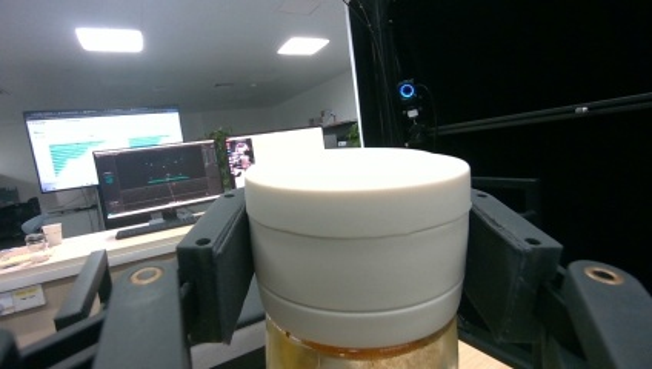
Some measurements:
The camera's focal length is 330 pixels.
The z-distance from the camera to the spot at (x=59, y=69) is 4.01m.
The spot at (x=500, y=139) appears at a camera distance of 1.04m.
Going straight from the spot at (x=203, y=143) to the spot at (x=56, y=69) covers 3.68m.
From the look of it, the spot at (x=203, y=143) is 1.71m from the camera.
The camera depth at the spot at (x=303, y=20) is 3.44m.
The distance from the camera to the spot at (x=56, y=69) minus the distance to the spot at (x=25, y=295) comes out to 2.87m.
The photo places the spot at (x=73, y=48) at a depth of 3.53m.
